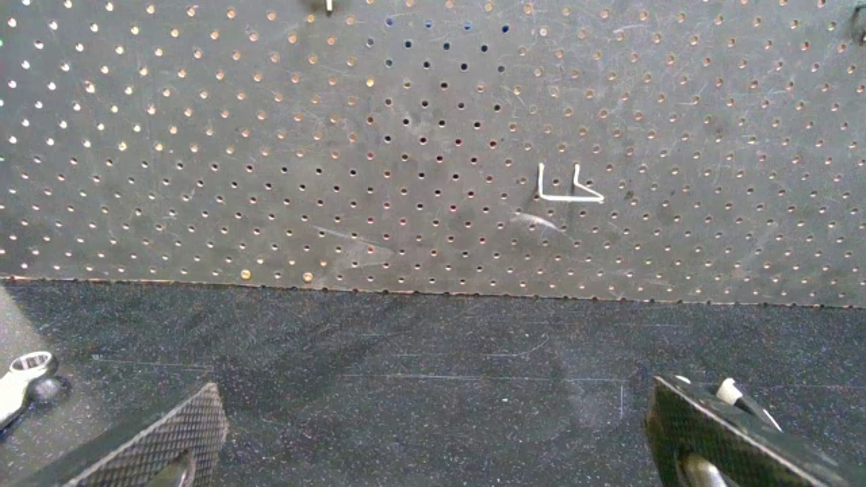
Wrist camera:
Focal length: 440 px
TCP to the pegboard at pixel 265,142 along tool axis	0.243 m
the wrench at pixel 34,365 approach depth from the gripper tips	0.135 m
the wrench at pixel 34,365 left or right of hand	Left
